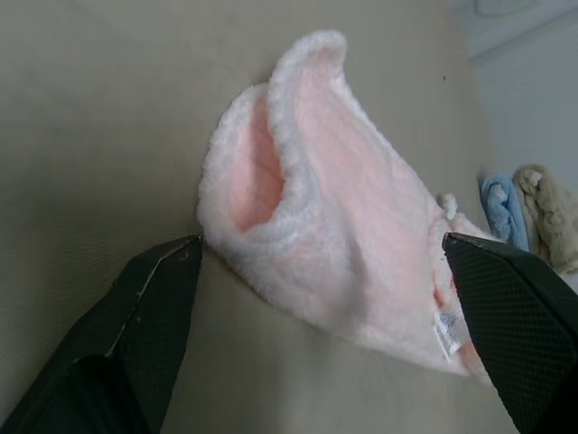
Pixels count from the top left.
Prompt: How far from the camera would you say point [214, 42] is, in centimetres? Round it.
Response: Close to 13 centimetres.

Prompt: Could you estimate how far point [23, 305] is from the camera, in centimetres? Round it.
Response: 7 centimetres from the camera.

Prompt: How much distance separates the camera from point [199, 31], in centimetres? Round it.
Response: 13 centimetres.

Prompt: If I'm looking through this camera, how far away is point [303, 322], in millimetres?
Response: The depth is 134 millimetres.

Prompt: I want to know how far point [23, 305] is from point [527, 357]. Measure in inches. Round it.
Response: About 4 inches.

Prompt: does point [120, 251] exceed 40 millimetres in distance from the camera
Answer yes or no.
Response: yes

